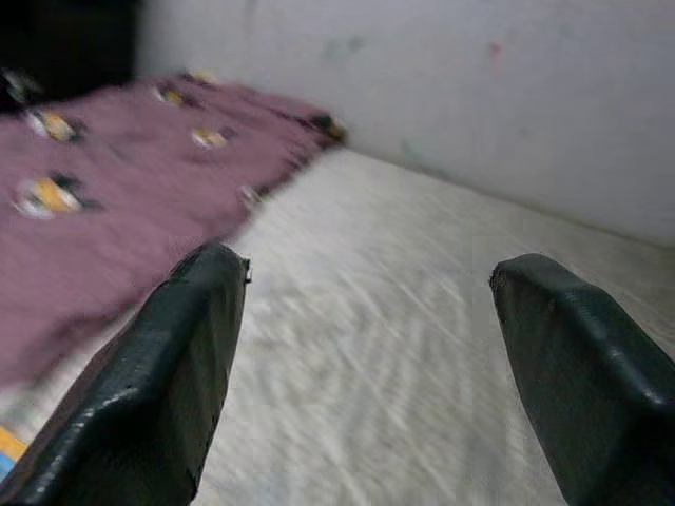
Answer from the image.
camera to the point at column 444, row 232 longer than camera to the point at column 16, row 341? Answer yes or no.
Yes.
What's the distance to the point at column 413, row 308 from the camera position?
73.7 centimetres.
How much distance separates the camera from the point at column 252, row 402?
50.5 centimetres.
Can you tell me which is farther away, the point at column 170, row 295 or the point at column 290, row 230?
The point at column 290, row 230.
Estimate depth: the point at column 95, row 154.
90.9 centimetres.
